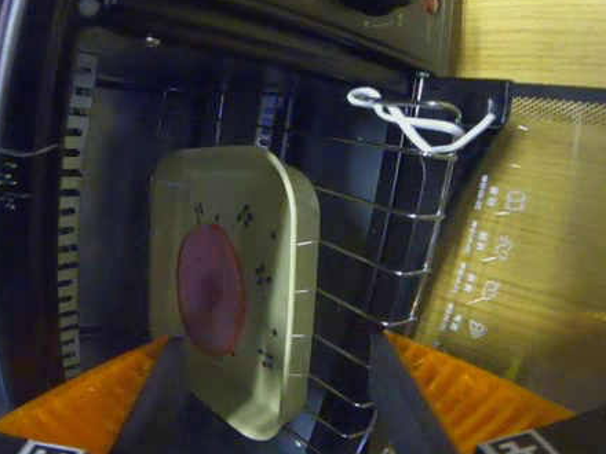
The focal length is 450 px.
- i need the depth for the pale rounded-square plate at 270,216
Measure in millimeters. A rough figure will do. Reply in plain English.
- It's about 175 millimeters away.
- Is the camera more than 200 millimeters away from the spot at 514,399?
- No.
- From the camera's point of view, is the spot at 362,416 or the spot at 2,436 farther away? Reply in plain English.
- The spot at 362,416, it's more distant.
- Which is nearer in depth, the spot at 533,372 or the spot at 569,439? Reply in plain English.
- The spot at 569,439 is closer.
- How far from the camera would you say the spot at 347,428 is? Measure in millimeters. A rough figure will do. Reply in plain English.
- Somewhere near 211 millimeters.
